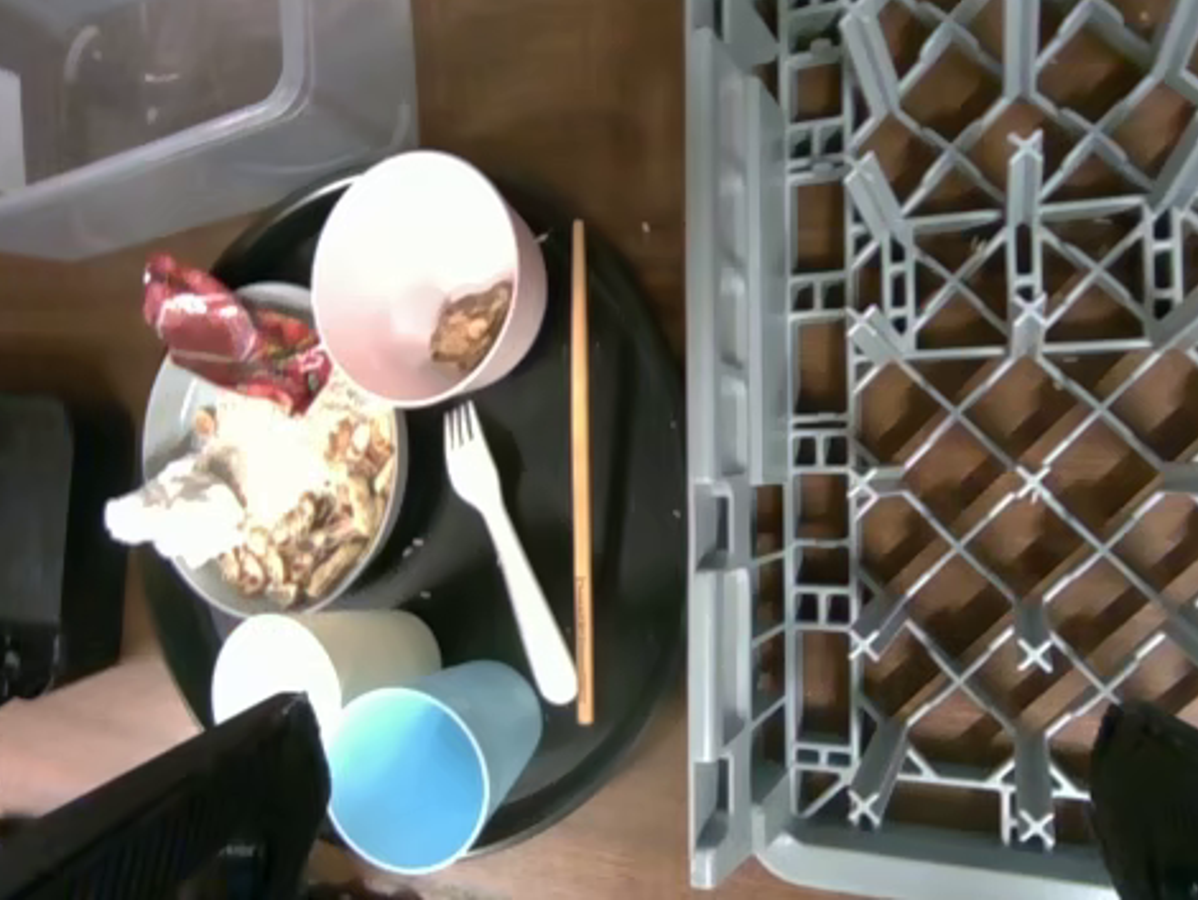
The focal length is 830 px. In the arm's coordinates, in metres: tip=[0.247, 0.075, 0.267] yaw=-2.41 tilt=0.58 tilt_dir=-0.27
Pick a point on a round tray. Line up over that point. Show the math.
Round tray: at (429, 577)
Where the gripper would land: (925, 554)
Offset right in the image: about -0.257 m
Offset up in the image: about -0.021 m
Image right, in the arm's axes = (cos(yaw), sin(yaw)) = (cos(-2.41), sin(-2.41)) = (-0.744, -0.668)
Image up, in the arm's axes = (-sin(yaw), cos(yaw)) = (0.668, -0.744)
Move = offset right * image right + offset up * image up = -0.257 * (-0.744, -0.668) + (-0.021) * (0.668, -0.744) = (0.177, 0.187) m
New position = tip + move = (0.247, 0.075) + (0.177, 0.187) = (0.424, 0.262) m
Distance to move = sqrt(0.177^2 + 0.187^2) = 0.257 m
Already lined up (within 0.02 m)? 0.257 >= 0.02, so no
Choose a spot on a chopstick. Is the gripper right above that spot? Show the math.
Chopstick: at (577, 304)
Where the gripper would land: (925, 554)
Offset right in the image: about -0.156 m
Offset up in the image: about 0.113 m
Image right, in the arm's axes = (cos(yaw), sin(yaw)) = (cos(-2.41), sin(-2.41)) = (-0.744, -0.668)
Image up, in the arm's axes = (-sin(yaw), cos(yaw)) = (0.668, -0.744)
Move = offset right * image right + offset up * image up = -0.156 * (-0.744, -0.668) + 0.113 * (0.668, -0.744) = (0.192, 0.020) m
New position = tip + move = (0.247, 0.075) + (0.192, 0.020) = (0.439, 0.095) m
Distance to move = sqrt(0.192^2 + 0.020^2) = 0.193 m
Lined up (within 0.02 m)? 0.193 >= 0.02, so no
